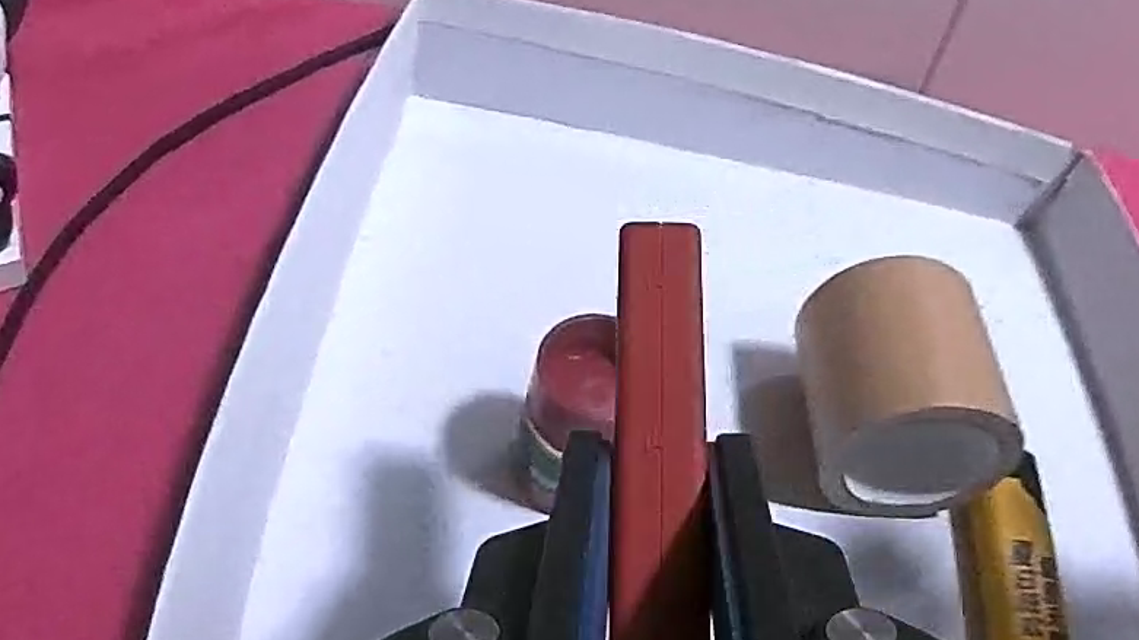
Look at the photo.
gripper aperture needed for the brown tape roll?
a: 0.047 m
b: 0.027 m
a
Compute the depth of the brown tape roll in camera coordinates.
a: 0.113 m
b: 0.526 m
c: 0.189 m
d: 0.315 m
c
